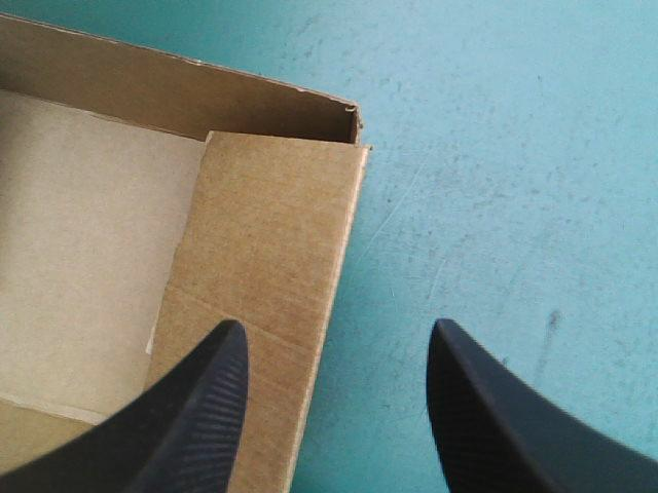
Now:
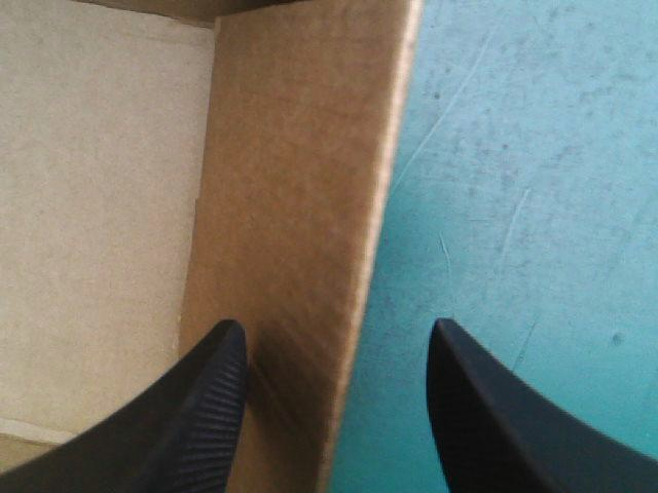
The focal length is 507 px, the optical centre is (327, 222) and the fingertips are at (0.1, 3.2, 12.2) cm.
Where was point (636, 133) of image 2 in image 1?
[508, 228]
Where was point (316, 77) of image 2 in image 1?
[308, 175]
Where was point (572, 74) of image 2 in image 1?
[468, 192]
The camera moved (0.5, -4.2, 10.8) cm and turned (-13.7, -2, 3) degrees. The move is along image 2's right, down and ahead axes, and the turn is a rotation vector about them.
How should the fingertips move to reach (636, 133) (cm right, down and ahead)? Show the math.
Same point in image 1: (508, 228)
Lens distortion: small
Corrected for the turn = (508, 228) rotated by (13.7, 2, -3) degrees = (531, 93)
Parallax in x = 531 - 636 = -105 px
Pixels from centre = 531 - 327 = 204 px
Depth = (focal length * move right - pixels from centre * move ahead) / parallax = (507 * 0.5 - 204 * 10.8) / (-105) = (253.5 - 2203.2) / (-105) = -1949.7 / (-105) = 18.6 cm
Right of the camera ~ 11.2 cm
Down from the camera ~ -3.2 cm
From the fingertips = (right, down, depth) - fingertips = (11.2, -3.2, 18.6) - (0.1, 3.2, 12.2) = (11.1, -6.4, 6.4) cm
Would the fingertips close on that exact spot? no
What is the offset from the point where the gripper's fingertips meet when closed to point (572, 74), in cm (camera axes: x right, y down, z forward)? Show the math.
Same point in image 1: (468, 192)
Lens distortion: small
Corrected for the turn = (468, 192) rotated by (13.7, 2, -3) degrees = (489, 57)
Parallax in x = 489 - 572 = -83 px
Pixels from centre = 489 - 327 = 162 px
Depth = (focal length * move right - pixels from centre * move ahead) / parallax = (507 * 0.5 - 162 * 10.8) / (-83) = (253.5 - 1749.6) / (-83) = -1496.1 / (-83) = 18.0 cm
Right of the camera ~ 8.6 cm
Down from the camera ~ -5.2 cm
From the fingertips = (right, down, depth) - fingertips = (8.6, -5.2, 18.0) - (0.1, 3.2, 12.2) = (8.5, -8.4, 5.8) cm
Would the fingertips close on that exact spot? no
